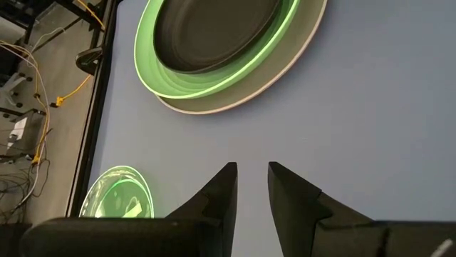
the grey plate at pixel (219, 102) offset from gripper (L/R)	0.9 in left
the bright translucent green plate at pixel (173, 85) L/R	left
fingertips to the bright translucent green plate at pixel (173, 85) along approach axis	8.0 in
